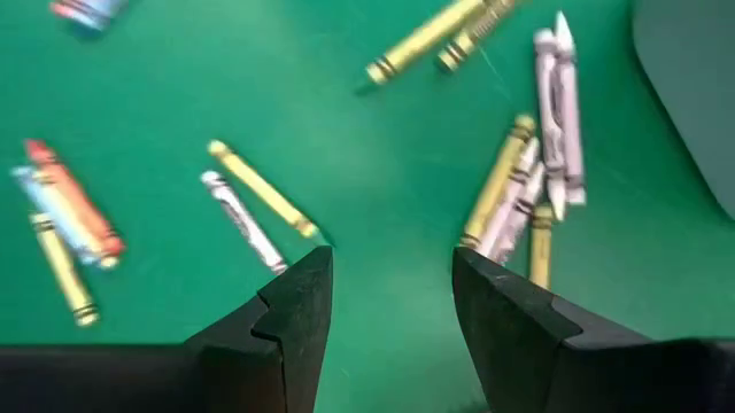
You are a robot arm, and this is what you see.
After rotating the image 360 degrees, is the yellow-green crayon near (542, 212) on the left or right of the yellow crayon near (80, 302)? right
Making a two-panel strip of the yellow crayon near (80, 302) and the yellow-green crayon near (542, 212) arranged as they are in the photo, which panel goes on the left, the yellow-green crayon near (542, 212) or the yellow crayon near (80, 302)? the yellow crayon
